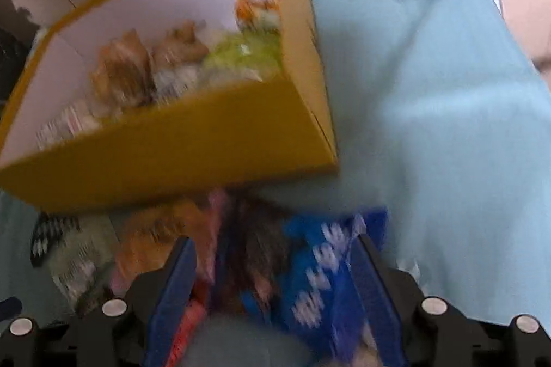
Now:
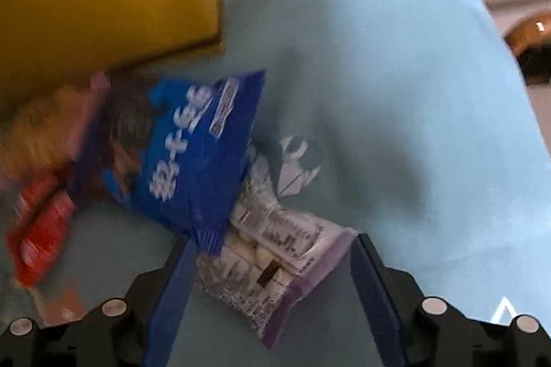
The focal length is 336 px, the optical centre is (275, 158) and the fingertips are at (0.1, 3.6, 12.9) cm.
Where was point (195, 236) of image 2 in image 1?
[335, 351]
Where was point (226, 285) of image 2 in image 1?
out of view
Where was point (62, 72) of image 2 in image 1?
[178, 188]
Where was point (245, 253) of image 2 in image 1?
[372, 360]
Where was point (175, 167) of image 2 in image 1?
[319, 301]
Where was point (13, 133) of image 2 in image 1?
[134, 244]
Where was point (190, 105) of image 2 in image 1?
[328, 244]
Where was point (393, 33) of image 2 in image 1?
[488, 158]
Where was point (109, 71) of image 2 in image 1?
[227, 188]
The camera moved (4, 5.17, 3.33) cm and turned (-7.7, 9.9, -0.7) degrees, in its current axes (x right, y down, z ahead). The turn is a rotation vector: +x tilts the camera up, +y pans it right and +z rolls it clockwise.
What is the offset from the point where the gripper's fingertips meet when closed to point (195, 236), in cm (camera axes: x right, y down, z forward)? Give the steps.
Same point in image 1: (335, 351)
Lens distortion: too large to triangulate
Estimated depth: about 15.1 cm
Right of the camera = (x - centre x) * depth / focal length = (195 - 275) * 15.1 / 336 = -3.6 cm
Down from the camera = (y - centre y) * depth / focal length = (236 - 158) * 15.1 / 336 = 3.5 cm
Offset = (right, down, depth) - fingertips = (-3.6, 3.5, 15.1) - (0.1, 3.6, 12.9) = (-3.7, -0.1, 2.2) cm
Would the fingertips close on that exact spot? no
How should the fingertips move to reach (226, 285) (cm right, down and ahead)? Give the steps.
Same point in image 1: out of view, so can't triangulate
Estimated depth: about 15.3 cm
Right of the camera: about -2.4 cm
Down from the camera: about 6.1 cm
Offset = (right, down, depth) - fingertips = (-2.4, 6.1, 15.3) - (0.1, 3.6, 12.9) = (-2.5, 2.5, 2.4) cm
Would the fingertips close on that exact spot? no
